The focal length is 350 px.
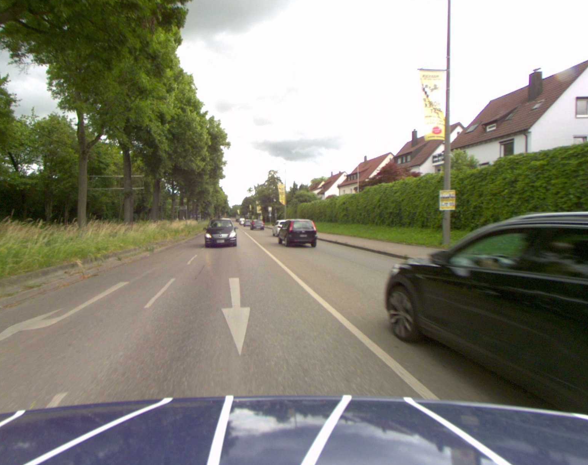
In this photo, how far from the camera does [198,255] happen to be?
1523 centimetres

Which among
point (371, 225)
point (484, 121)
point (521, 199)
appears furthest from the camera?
point (484, 121)

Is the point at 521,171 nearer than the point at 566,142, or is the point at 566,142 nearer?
the point at 521,171

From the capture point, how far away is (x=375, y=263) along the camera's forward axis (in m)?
13.9

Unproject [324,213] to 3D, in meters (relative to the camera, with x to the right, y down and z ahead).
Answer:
(3.19, -2.37, 43.70)

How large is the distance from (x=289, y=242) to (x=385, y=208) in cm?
1069

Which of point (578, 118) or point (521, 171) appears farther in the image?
point (578, 118)

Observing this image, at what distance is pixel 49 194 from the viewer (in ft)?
109

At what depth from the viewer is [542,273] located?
9.57 feet

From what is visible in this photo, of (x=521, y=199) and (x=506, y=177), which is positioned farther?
(x=506, y=177)

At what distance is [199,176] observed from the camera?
28.9 meters

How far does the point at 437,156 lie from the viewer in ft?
143

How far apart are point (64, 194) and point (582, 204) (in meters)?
40.3

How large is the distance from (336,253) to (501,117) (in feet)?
81.6

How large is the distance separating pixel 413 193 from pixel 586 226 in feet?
35.3

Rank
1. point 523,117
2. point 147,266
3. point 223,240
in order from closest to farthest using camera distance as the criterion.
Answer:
point 147,266 → point 223,240 → point 523,117

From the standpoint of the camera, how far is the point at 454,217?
18986 mm

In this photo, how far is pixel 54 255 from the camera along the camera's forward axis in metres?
9.31

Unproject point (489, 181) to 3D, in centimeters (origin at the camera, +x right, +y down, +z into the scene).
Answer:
(809, -219, 1673)

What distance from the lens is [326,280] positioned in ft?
31.2

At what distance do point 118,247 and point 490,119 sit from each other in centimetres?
3637

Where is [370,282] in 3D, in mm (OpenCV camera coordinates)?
(1841, 1289, 9635)

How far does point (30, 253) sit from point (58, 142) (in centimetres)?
2984
